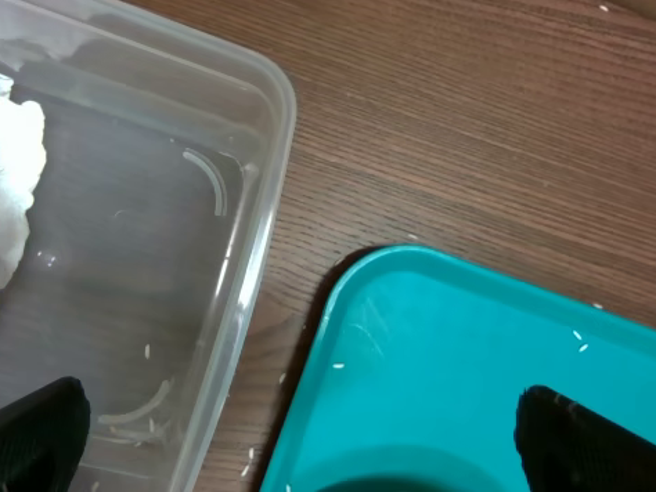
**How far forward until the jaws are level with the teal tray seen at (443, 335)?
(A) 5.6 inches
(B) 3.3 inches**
A

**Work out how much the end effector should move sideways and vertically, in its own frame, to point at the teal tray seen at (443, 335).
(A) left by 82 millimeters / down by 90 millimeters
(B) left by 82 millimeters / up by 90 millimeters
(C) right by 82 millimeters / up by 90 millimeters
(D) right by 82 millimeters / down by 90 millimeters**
D

